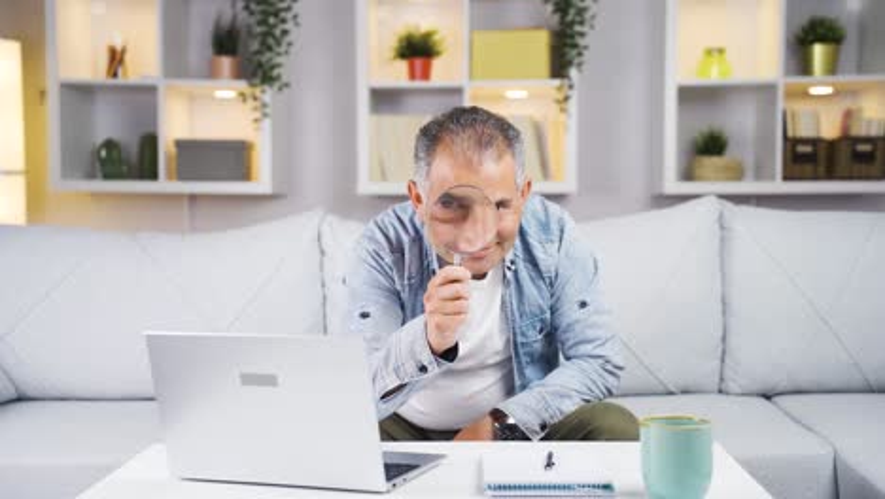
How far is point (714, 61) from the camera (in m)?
3.395
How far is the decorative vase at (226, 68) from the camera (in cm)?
344.5
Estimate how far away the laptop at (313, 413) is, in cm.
130.1
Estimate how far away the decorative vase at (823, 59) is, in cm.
331.2
